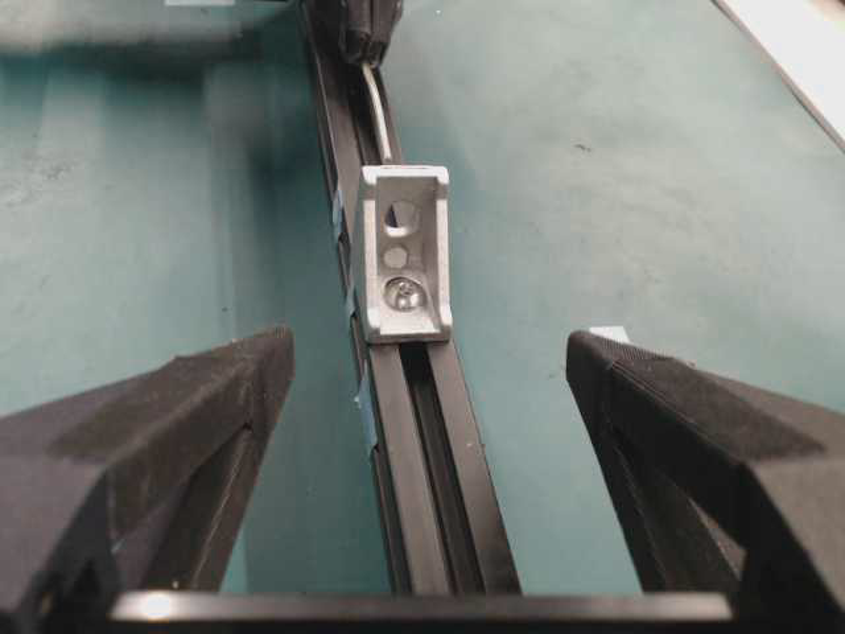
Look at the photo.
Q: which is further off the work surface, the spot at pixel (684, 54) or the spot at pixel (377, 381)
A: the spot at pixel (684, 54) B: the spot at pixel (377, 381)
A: B
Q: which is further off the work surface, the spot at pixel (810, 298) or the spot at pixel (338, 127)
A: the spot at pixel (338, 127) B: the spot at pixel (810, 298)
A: A
